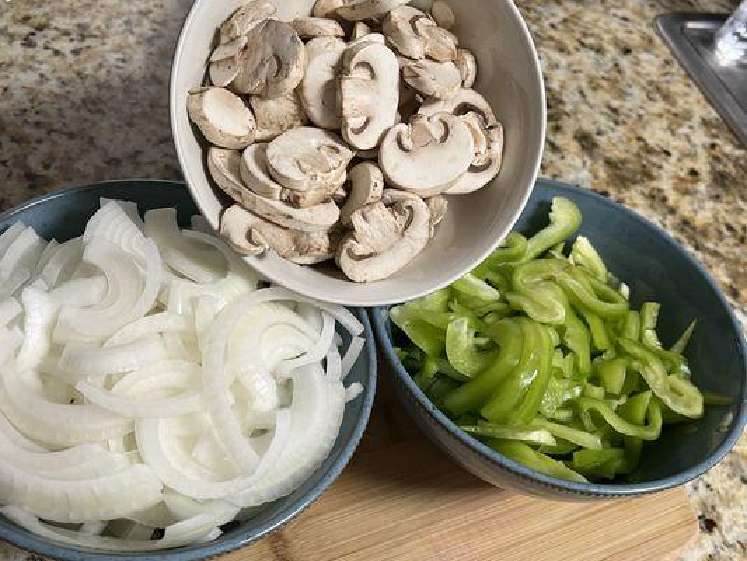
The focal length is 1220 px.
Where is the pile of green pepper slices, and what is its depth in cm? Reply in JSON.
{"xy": [550, 358], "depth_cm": 53.2}
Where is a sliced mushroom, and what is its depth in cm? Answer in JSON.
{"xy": [262, 204], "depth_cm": 49.4}
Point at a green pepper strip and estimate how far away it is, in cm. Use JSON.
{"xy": [517, 376], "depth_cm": 52.2}
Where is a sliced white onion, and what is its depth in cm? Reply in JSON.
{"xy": [139, 404], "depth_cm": 46.7}
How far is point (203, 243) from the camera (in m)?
0.53
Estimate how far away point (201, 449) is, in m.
0.48
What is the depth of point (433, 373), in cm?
54.7
